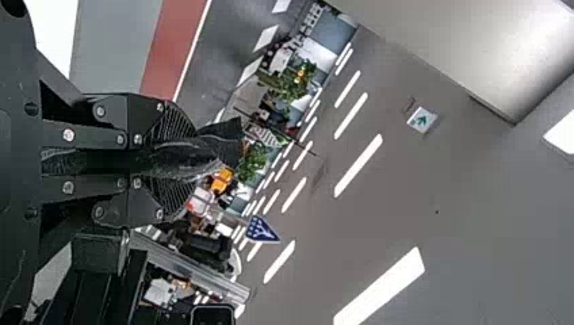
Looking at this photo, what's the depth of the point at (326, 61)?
about 1361.9 cm
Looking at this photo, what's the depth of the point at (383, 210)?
about 327.9 cm
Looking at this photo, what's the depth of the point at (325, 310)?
about 332.7 cm
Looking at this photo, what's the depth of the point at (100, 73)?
about 189.2 cm
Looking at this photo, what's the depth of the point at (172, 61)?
about 292.9 cm
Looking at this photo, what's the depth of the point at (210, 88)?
about 479.3 cm
